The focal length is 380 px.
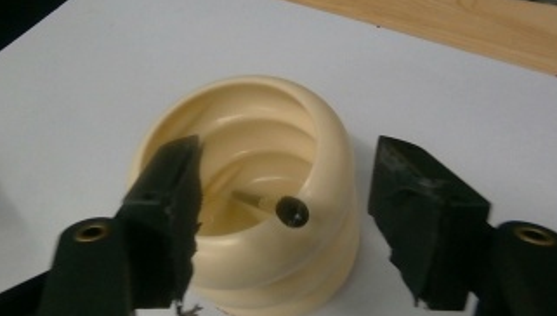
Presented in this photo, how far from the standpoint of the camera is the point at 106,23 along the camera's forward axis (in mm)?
424

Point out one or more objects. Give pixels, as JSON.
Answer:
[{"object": "thin dark-tipped stick", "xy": [276, 205]}]

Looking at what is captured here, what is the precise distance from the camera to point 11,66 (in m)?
0.42

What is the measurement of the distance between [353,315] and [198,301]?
0.09 m

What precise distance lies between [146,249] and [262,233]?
0.07m

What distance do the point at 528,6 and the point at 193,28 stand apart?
302mm

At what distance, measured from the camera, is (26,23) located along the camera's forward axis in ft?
1.62

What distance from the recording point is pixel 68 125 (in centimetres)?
33.8

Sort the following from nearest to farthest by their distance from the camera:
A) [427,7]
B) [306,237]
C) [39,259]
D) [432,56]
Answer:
1. [306,237]
2. [39,259]
3. [432,56]
4. [427,7]

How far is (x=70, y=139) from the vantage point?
0.33 m

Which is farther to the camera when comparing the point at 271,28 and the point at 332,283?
the point at 271,28

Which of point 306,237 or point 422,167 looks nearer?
point 422,167

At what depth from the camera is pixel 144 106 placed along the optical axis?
32.9cm

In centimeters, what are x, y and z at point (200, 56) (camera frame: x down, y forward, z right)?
(-9.7, 35.2, -7.4)

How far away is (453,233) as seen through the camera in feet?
0.24

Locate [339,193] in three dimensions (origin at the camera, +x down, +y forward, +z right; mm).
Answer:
(13, 146, 23)

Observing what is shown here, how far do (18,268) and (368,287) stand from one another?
245 millimetres

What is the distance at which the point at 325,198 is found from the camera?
0.14m
